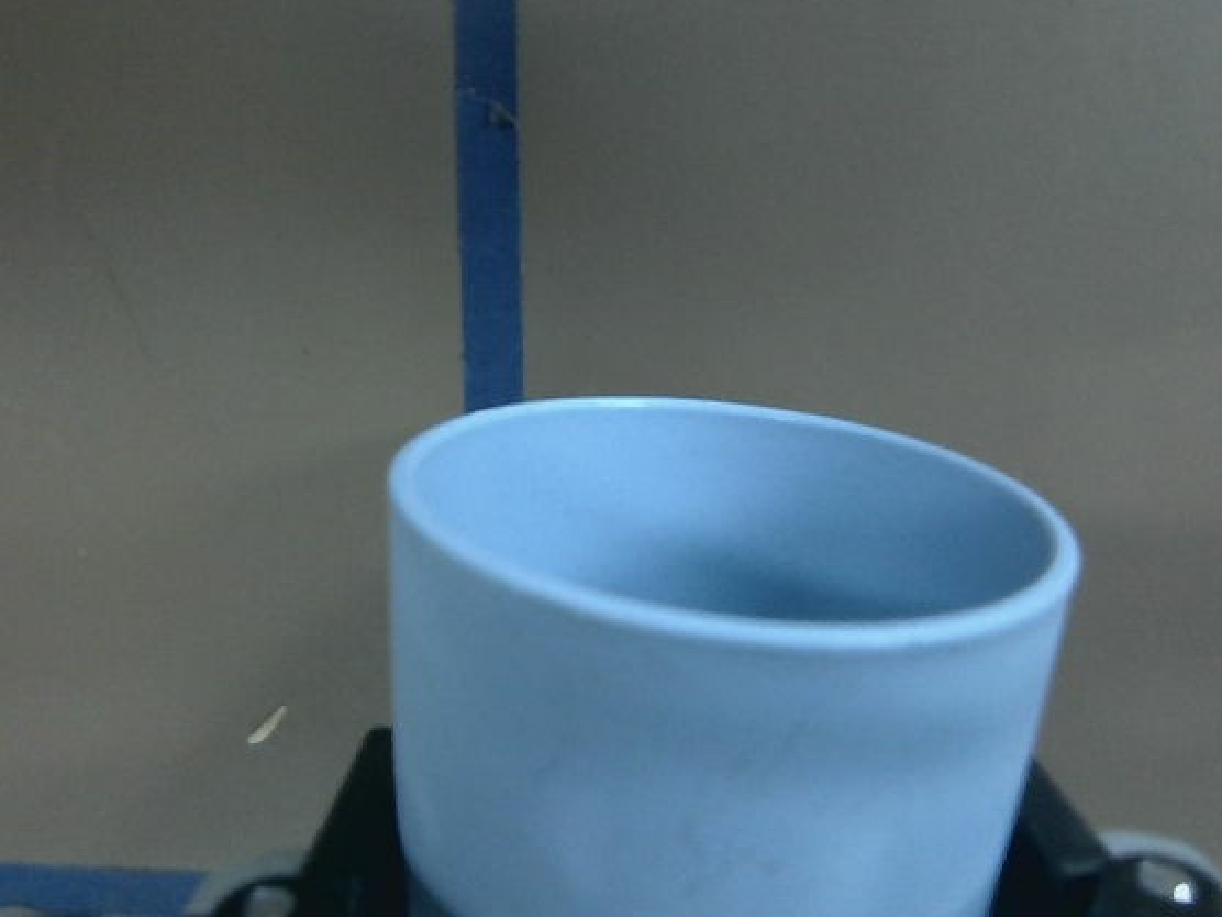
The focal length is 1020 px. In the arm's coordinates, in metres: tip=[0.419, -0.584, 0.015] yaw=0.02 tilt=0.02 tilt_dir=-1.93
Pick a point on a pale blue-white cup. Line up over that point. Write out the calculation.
Pale blue-white cup: pixel (726, 652)
Spot straight below the gripper: (678, 760)
Offset right in the image ≈ 0.005 m
Offset up in the image ≈ 0.033 m
Image right, in the arm's axes = (cos(yaw), sin(yaw)) = (cos(0.02), sin(0.02)) = (1.000, 0.020)
Image up, in the arm's axes = (-sin(yaw), cos(yaw)) = (-0.020, 1.000)
Move = offset right × image right + offset up × image up = 0.005 × (1.000, 0.020) + 0.033 × (-0.020, 1.000) = (0.004, 0.033) m
New position = tip + move = (0.419, -0.584) + (0.004, 0.033) = (0.423, -0.551) m
Length of the move = √(0.004² + 0.033²) = 0.033 m
Already lined up (within 0.02 m)? 0.033 ≥ 0.02, so no
